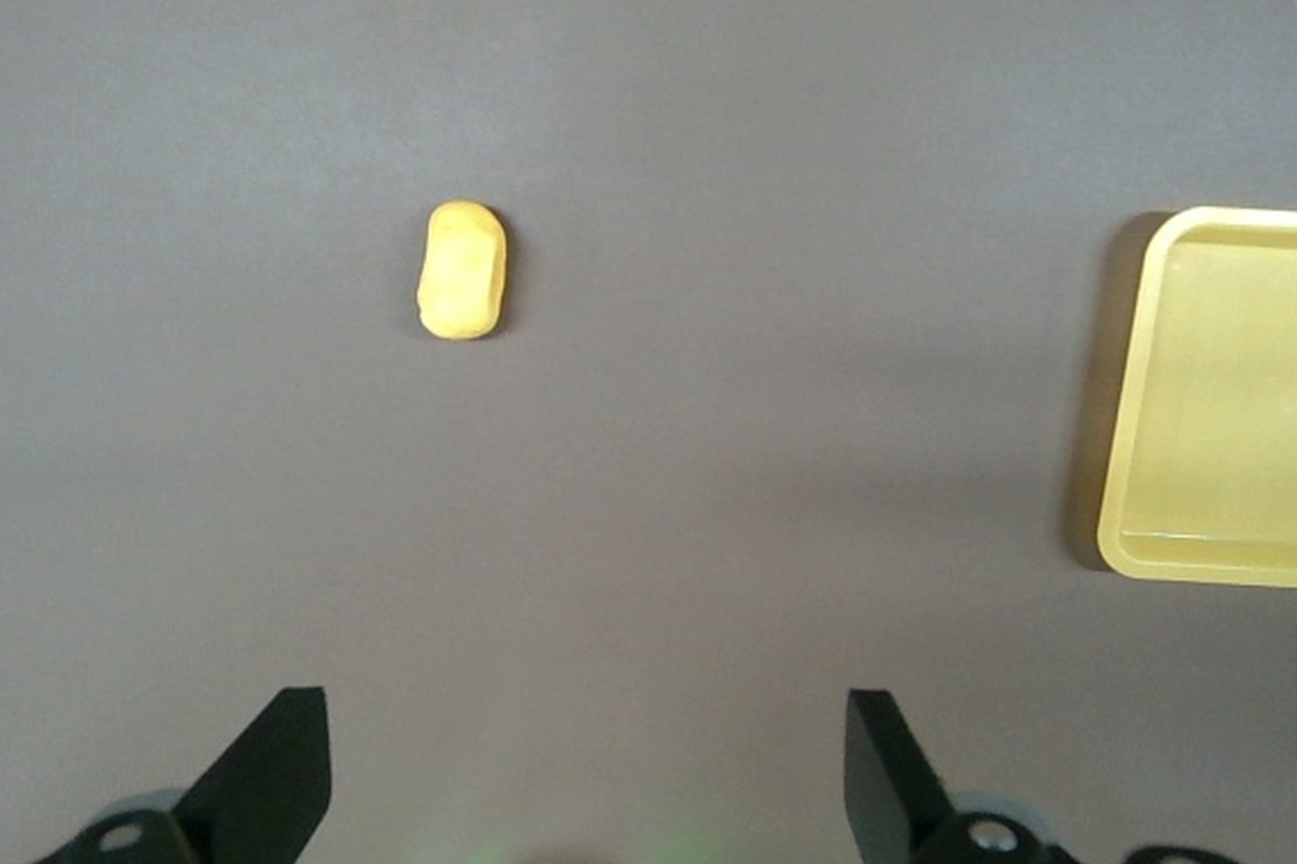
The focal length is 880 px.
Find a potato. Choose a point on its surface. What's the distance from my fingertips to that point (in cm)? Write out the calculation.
Where the fingertips would meet: at (589, 747), depth ≈ 16.4 cm
Potato: at (461, 270), depth ≈ 57.6 cm
Forward = object depth - fingertip depth = 57.6 - 16.4 = 41.2 cm
Right of the fingertips ≈ -10.9 cm
Down from the fingertips ≈ -15.7 cm
Total distance = sqrt(forward^2 + right^2 + down^2) = sqrt(41.2^2 + (-10.9)^2 + (-15.7)^2) = 45.4 cm
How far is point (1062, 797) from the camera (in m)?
0.69
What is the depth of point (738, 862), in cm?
70.9
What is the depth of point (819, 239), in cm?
61.2
